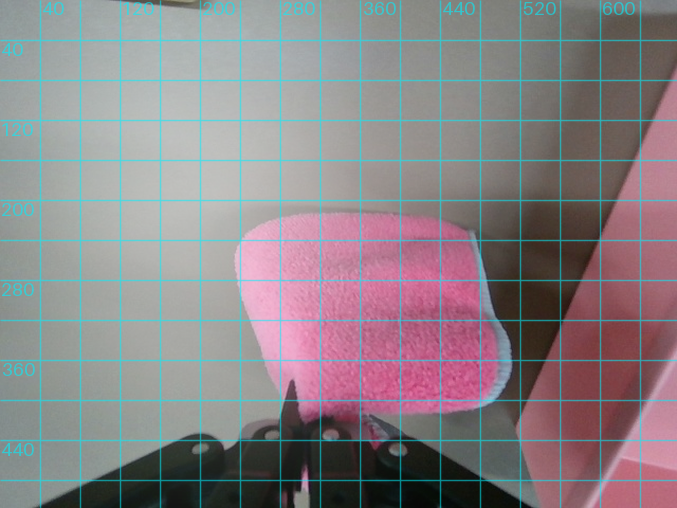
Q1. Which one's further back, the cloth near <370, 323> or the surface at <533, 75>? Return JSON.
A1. {"value": "surface at <533, 75>"}

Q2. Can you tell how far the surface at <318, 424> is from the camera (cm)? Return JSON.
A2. {"value_cm": 12.8}

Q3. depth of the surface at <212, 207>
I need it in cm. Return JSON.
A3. {"value_cm": 27.4}

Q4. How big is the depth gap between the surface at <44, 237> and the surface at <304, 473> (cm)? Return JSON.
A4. {"value_cm": 15.6}

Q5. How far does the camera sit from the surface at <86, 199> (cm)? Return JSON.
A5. {"value_cm": 27.7}

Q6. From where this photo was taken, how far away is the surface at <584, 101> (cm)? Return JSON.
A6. {"value_cm": 23.8}

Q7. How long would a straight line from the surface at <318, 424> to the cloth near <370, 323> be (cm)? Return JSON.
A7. {"value_cm": 5.4}

